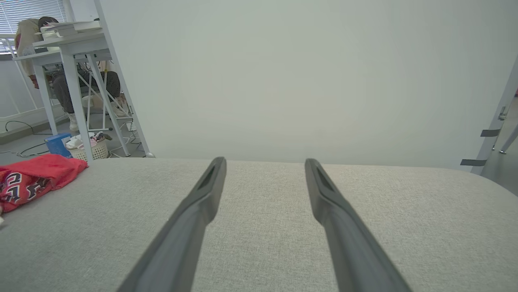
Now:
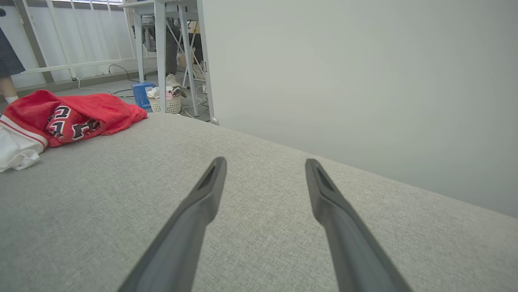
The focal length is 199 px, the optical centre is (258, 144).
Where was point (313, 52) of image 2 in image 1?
[219, 88]
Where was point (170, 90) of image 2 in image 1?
[92, 135]
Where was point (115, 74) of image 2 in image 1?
[16, 131]
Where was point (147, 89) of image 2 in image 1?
[65, 140]
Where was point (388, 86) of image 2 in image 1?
[272, 103]
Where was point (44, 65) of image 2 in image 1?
out of view
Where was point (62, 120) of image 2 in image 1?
[16, 185]
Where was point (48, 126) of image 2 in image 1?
[3, 193]
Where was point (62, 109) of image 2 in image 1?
[14, 176]
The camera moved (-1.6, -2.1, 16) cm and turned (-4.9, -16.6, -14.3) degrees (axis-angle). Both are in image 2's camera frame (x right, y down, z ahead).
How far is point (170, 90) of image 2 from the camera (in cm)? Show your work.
Match in image 1: (92, 135)
Lens distortion: small
Without the rotation = (92, 135) rotated by (4.9, 16.6, 14.3) degrees = (178, 92)
Shift in x = 178 - 170 = 8 px, too small to triangulate
Depth by eye ≈ 157.0 cm
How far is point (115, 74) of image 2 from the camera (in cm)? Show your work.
Match in image 1: (16, 131)
Lens distortion: too large to triangulate
Depth by eye ≈ 258.5 cm
